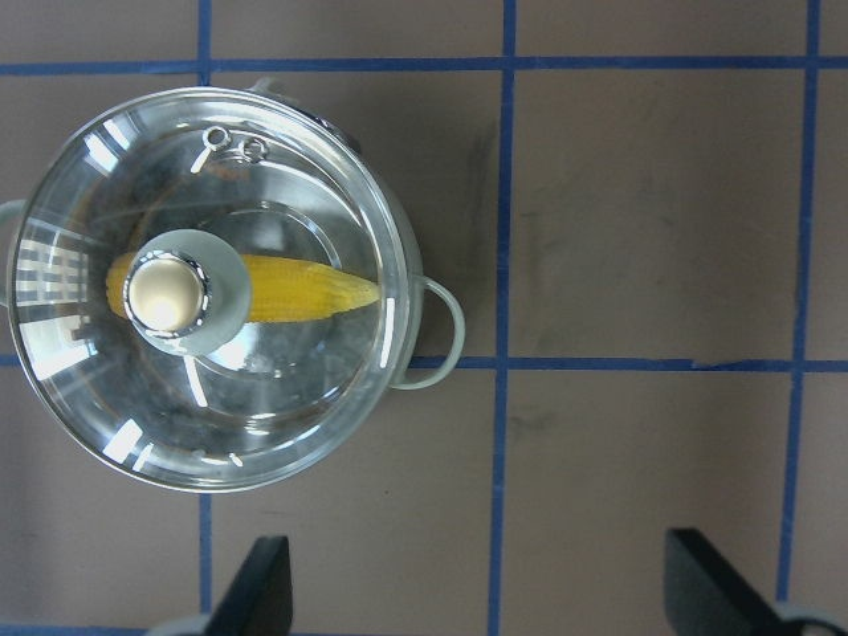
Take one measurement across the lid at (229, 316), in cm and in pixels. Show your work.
Actual size ≈ 25.7 cm
Endpoints: (97, 117), (322, 456)
Size in the image = √((322 - 97)² + (456 - 117)²) = 407 px
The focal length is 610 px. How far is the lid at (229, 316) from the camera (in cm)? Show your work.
Depth = focal length · actual size / size in the image = 610 · 25.7 / 407 = 38.5 cm
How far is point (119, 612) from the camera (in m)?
0.530
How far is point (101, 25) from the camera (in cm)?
49.1
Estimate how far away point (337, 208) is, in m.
0.418
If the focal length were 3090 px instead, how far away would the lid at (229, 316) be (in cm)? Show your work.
Depth = focal length · actual size / size in the image = 3090 · 25.7 / 407 = 195.1 cm
